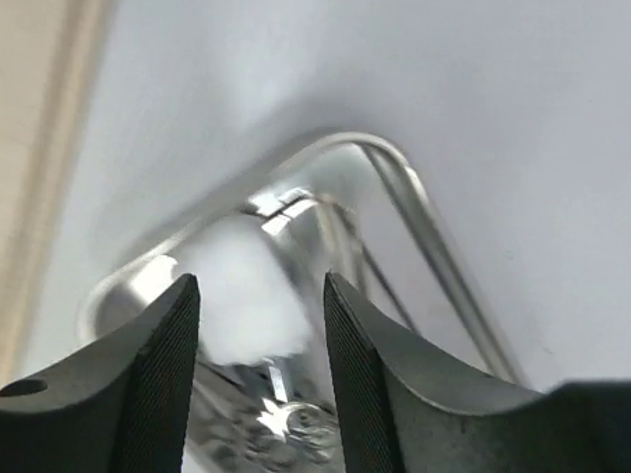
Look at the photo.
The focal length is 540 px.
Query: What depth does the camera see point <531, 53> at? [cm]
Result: 25.9 cm.
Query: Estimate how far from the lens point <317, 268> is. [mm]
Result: 279 mm.
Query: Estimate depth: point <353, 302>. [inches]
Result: 4.7 in.
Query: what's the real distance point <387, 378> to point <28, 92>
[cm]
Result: 19.7 cm.
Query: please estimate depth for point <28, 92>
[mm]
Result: 208 mm.
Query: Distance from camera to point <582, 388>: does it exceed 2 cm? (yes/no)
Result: Yes.
